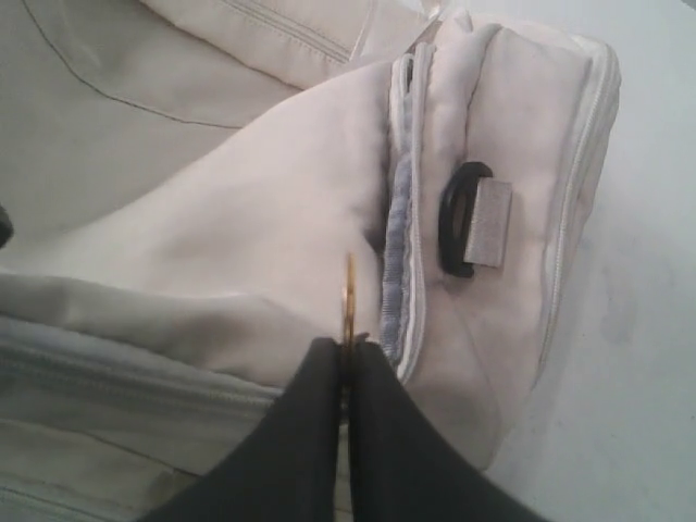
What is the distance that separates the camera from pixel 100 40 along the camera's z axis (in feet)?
1.138

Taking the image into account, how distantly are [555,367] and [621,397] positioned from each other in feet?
0.166

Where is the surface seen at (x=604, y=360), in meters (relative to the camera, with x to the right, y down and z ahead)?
(0.177, 0.085, 0.373)

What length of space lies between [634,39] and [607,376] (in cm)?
34.1

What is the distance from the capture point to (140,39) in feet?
1.190

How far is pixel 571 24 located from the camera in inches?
20.02

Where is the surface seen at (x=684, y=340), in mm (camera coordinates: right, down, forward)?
(248, 77, 397)

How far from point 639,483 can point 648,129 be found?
0.295m

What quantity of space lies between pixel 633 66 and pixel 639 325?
0.258 meters

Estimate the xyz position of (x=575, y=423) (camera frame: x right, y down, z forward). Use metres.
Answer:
(0.148, 0.121, 0.349)

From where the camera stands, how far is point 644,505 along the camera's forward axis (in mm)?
339

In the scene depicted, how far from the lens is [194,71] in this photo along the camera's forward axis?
37.0 centimetres

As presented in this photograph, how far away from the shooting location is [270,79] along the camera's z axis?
388mm

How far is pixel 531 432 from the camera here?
339 mm

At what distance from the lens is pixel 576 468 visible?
1.107ft

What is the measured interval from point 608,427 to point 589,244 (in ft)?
0.435

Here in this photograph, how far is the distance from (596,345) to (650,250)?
0.102m

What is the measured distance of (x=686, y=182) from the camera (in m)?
0.463
